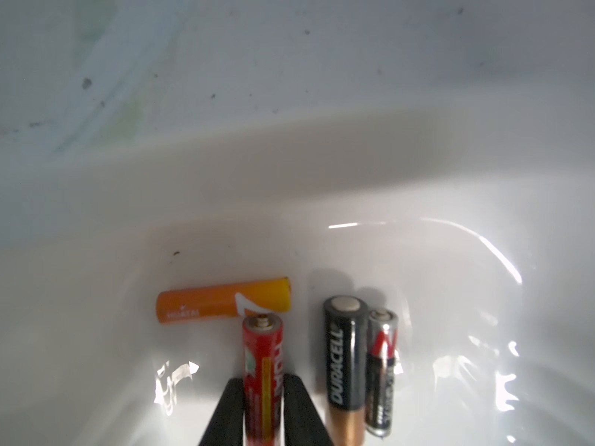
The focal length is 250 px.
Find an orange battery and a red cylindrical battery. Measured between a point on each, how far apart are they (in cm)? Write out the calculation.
Orange battery: pixel (265, 296), depth ≈ 7.6 cm
Red cylindrical battery: pixel (262, 326), depth ≈ 7.5 cm
Offset in the image plane ≈ 0.8 cm
Depth offset = 7.6 - 7.5 = 0.1 cm
Total distance = √(offset in the image plane² + depth offset²) = √(0.8² + 0.1²) = 0.8 cm
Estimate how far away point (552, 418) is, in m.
0.088
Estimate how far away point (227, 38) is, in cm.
7.1
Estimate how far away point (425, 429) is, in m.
0.091
